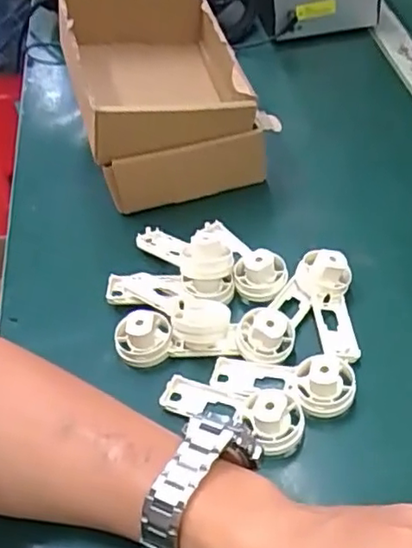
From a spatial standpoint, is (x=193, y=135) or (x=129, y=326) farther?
(x=193, y=135)

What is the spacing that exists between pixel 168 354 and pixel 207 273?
2.59 inches

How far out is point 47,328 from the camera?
18.35 inches

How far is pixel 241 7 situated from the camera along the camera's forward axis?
77.7 centimetres

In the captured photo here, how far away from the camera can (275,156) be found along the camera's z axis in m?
0.584

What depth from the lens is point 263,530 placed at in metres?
0.282

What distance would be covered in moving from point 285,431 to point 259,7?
0.564 meters

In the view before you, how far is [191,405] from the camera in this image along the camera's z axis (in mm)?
403

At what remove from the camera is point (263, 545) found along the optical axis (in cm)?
27.4

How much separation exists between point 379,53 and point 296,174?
243 millimetres

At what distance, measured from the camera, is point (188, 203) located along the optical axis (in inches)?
21.49

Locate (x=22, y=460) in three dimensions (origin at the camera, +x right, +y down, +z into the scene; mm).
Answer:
(-97, 99, 332)

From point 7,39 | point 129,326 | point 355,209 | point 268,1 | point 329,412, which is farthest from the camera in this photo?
point 7,39

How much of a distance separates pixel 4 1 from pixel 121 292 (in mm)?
922

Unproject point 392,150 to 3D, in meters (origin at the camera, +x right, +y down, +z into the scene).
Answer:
(0.177, -0.116, 0.585)

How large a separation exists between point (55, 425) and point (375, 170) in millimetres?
361

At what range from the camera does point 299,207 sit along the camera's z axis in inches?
20.18

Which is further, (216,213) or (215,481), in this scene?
(216,213)

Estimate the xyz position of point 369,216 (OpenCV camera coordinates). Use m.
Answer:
(0.131, -0.046, 0.493)

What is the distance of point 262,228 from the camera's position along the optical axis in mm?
491

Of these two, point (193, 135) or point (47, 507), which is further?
point (193, 135)

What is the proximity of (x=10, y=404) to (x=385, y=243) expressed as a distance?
11.54 inches

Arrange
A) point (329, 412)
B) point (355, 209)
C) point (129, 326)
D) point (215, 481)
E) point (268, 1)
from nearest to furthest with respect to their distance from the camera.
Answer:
point (215, 481)
point (329, 412)
point (129, 326)
point (355, 209)
point (268, 1)
